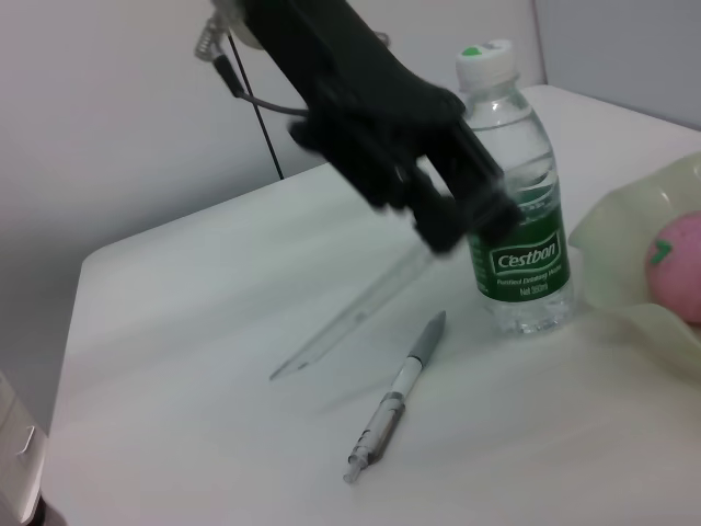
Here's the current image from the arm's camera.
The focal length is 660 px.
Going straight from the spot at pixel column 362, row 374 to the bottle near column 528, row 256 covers 13.4 cm.
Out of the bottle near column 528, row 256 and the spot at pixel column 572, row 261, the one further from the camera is the spot at pixel column 572, row 261.
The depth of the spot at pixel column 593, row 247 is 40.9 cm.
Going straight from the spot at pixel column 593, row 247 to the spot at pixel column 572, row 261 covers 8.0 cm.
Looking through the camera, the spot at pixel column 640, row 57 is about 65.5 cm away.
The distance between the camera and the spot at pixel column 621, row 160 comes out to 60.6 cm.
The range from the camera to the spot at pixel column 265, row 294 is 57.4 cm.
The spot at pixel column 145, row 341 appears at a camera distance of 56.1 cm.
